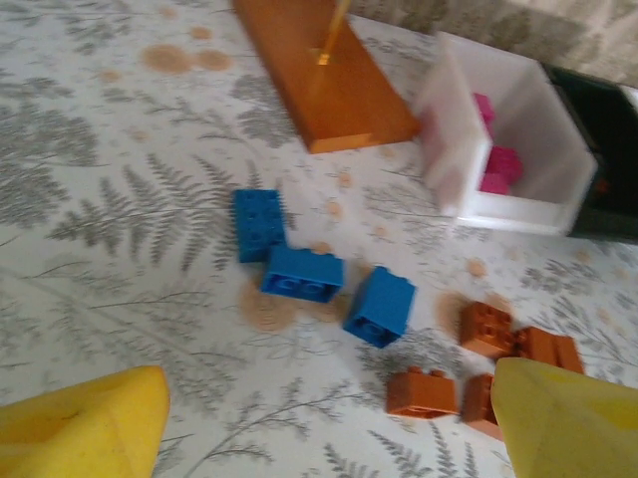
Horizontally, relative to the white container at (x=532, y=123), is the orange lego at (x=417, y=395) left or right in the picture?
Left.

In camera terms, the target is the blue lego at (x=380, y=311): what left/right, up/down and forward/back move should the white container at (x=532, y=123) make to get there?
Left by 173 millimeters / down by 160 millimeters / back by 141 millimeters.

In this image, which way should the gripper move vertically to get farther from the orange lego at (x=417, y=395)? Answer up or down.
Up.

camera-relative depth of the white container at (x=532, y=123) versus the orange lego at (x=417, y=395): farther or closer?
Farther.

